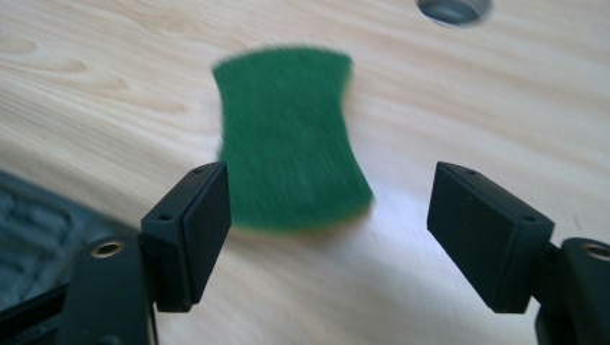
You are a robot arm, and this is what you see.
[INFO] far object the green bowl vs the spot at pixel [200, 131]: not in this picture
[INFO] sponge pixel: [288, 137]
